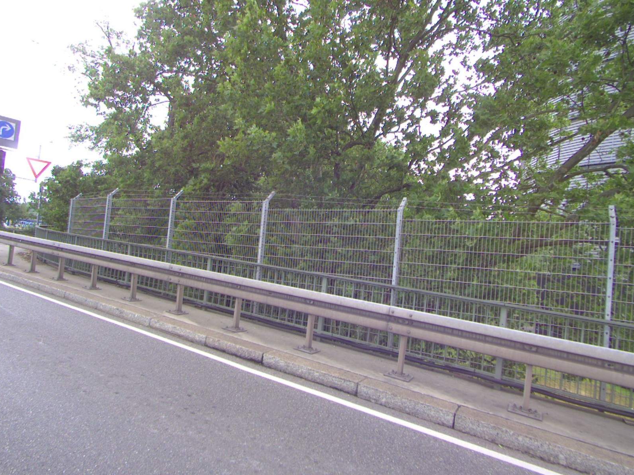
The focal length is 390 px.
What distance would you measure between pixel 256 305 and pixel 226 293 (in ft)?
3.40

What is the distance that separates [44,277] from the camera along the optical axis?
348 inches

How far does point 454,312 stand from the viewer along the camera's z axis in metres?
6.27

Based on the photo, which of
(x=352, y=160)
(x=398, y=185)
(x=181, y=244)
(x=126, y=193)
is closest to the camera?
(x=352, y=160)

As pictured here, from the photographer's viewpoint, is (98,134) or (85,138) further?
(85,138)

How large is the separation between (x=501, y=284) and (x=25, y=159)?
16286mm

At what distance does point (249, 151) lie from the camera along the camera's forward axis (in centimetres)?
914

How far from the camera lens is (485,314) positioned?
5724mm

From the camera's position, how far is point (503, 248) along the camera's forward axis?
232 inches

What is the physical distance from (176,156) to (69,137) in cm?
1110

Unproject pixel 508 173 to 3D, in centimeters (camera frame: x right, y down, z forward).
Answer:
(351, -113, 730)

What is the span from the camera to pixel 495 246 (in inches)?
239

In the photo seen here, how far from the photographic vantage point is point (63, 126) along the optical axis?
19018 mm

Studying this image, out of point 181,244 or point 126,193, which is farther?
point 126,193

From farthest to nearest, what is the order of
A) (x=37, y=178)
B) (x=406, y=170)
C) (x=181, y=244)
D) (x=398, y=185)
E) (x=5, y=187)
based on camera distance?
1. (x=5, y=187)
2. (x=37, y=178)
3. (x=181, y=244)
4. (x=398, y=185)
5. (x=406, y=170)

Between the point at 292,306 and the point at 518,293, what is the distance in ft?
10.4

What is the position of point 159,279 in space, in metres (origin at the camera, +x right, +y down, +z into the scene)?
(-2.78, 0.71, 6.83)

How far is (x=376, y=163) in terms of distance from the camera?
23.1 ft

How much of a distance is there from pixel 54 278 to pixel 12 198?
44249mm

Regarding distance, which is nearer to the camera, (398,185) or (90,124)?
(398,185)

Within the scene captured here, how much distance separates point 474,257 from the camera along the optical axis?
230 inches

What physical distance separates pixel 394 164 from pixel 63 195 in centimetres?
1436

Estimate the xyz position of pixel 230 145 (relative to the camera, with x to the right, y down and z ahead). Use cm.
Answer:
(-182, -186, 821)
